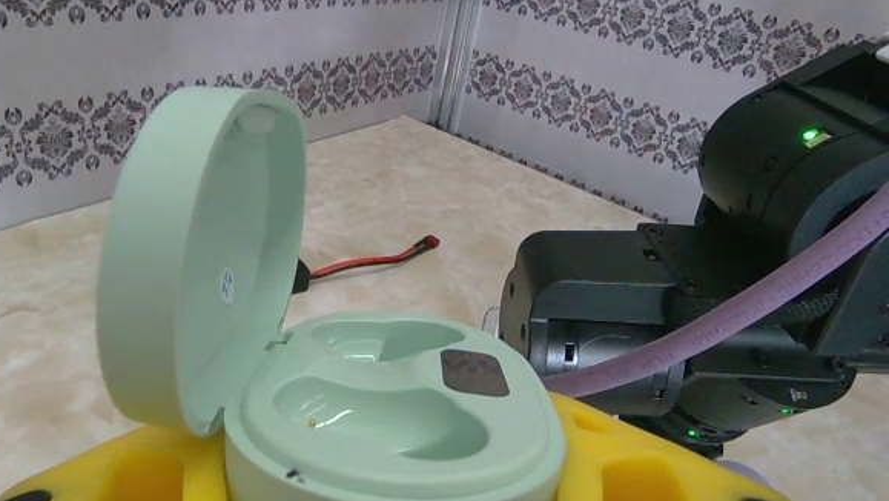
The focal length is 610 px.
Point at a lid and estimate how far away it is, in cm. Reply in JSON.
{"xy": [204, 306], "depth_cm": 7.2}
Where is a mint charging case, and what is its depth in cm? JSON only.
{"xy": [419, 412], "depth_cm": 7.2}
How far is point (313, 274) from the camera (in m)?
0.504
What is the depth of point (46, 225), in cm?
53.0
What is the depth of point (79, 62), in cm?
51.3
